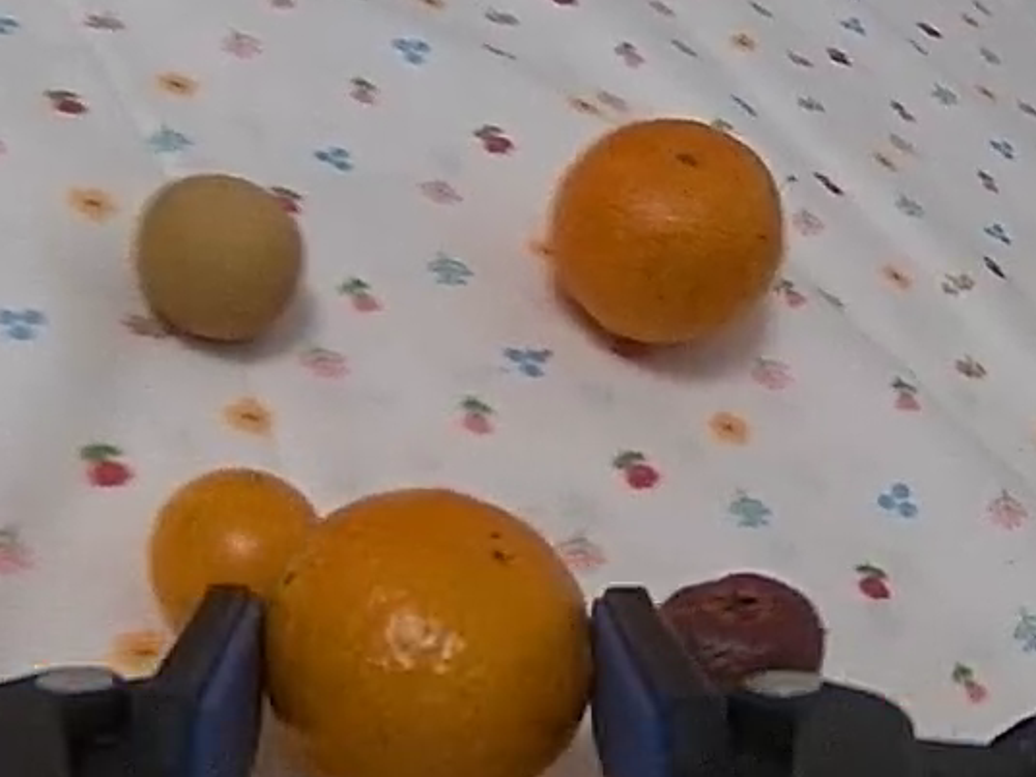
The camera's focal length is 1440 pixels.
If one person said the tan round fruit near [217, 258] is left of the dark red fruit near [745, 625] and another said the dark red fruit near [745, 625] is left of the tan round fruit near [217, 258], which claim would be right, the second claim or the first claim?
the first claim
If you push the dark red fruit near [745, 625] toward the centre of the photo, on which side of it are you, left or right?
right
A card covers exactly one half of the image, left or right. Which half must it be if the small orange near [232, 538] is hidden?
left
